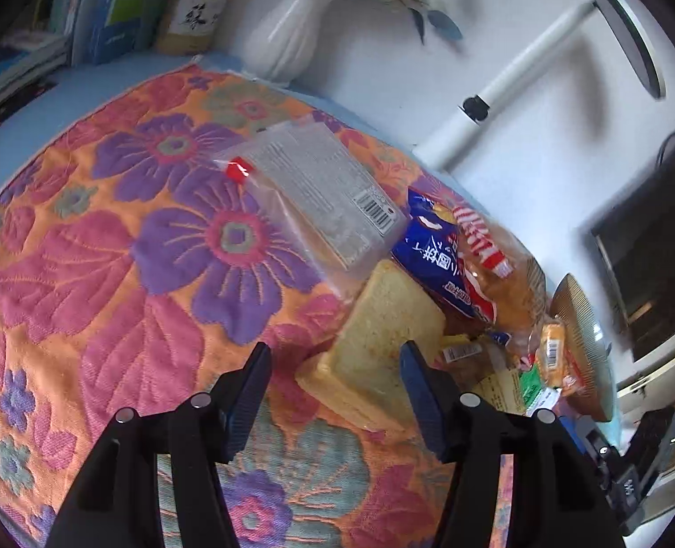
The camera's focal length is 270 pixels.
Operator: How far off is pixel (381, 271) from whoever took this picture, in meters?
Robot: Its depth is about 0.147 m.
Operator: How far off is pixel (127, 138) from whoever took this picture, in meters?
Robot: Its depth is about 0.138 m.
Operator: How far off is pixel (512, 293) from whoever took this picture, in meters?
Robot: Its depth is about 0.152 m.
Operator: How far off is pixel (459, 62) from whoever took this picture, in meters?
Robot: Its depth is about 0.280 m.
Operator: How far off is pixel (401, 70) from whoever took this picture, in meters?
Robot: Its depth is about 0.314 m.
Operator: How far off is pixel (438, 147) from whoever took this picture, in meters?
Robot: Its depth is about 0.326 m.
